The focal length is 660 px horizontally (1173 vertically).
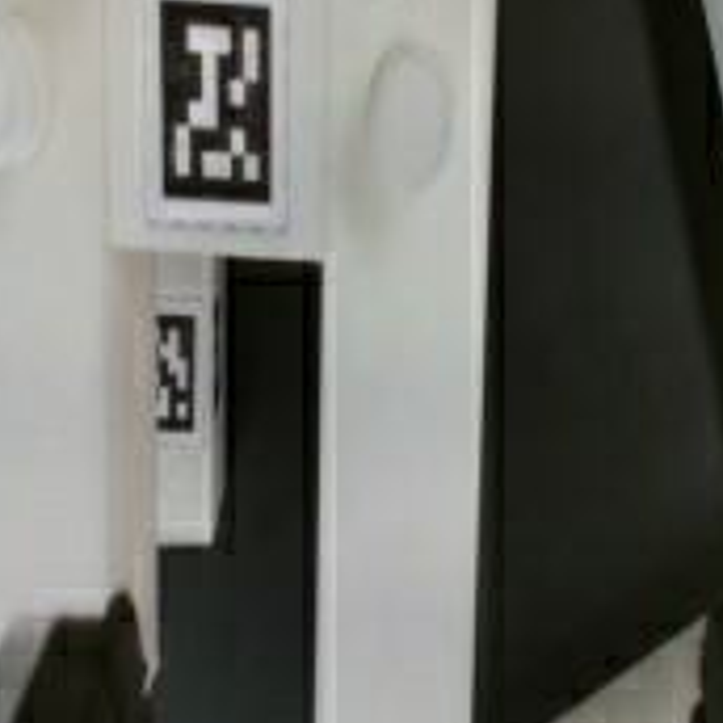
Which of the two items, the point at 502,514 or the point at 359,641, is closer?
the point at 359,641

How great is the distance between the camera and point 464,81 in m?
0.117

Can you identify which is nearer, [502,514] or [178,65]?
[178,65]

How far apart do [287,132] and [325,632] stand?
2.14 inches

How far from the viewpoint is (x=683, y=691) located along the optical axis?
20.8 centimetres

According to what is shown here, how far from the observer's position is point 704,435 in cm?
22.6

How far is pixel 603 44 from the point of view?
0.213 m

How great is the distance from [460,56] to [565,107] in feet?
0.369

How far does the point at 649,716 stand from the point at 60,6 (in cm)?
19.6

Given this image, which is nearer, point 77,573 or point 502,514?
point 77,573

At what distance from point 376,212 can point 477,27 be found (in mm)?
26

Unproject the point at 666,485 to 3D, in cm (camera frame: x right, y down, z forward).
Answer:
(10.5, 2.4, 22.9)

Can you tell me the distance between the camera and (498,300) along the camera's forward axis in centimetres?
22.4

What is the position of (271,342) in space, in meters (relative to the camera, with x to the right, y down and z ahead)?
(-0.031, -0.004, 0.227)

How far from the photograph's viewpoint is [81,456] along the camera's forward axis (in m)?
0.127

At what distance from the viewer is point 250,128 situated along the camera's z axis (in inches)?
4.77

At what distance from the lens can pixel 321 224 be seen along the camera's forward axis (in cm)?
12.2

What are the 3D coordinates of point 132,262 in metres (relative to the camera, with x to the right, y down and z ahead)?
(-0.046, -0.011, 0.134)

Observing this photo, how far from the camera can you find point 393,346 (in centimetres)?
12.2

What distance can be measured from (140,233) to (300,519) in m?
0.121

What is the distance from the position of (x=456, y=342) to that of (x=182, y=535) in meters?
0.114
